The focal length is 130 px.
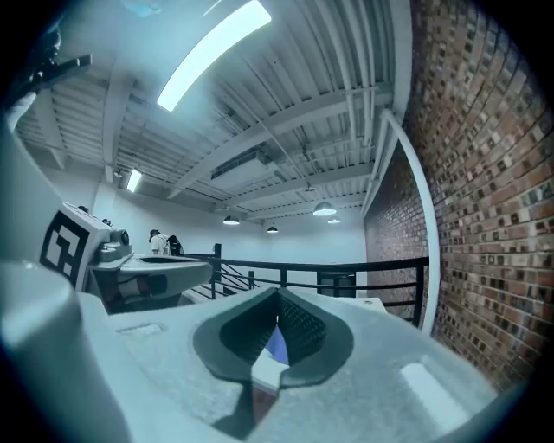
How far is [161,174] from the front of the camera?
9.059 ft

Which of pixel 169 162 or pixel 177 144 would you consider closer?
pixel 177 144

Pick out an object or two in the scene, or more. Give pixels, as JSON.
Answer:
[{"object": "notebook", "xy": [277, 347]}]

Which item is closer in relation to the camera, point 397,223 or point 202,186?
point 397,223

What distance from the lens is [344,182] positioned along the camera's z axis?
3.640 meters

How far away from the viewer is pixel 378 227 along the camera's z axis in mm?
2985

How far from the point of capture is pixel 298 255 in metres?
6.463

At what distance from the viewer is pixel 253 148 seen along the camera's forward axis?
2.259 metres

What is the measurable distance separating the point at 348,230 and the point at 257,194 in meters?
4.401

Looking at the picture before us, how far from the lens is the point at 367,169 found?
255.3 centimetres

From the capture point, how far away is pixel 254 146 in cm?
222.5

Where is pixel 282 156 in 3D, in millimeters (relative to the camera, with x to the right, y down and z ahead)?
(107, -1318, 2387)

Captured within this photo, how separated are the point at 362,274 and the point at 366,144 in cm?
596.6

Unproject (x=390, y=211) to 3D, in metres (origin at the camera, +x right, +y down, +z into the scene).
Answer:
(2.101, -0.225, 1.973)

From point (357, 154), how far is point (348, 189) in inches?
75.89

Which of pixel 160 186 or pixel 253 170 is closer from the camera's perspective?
pixel 253 170

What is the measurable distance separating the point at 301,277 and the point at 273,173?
5411mm

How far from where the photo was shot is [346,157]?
2499 millimetres
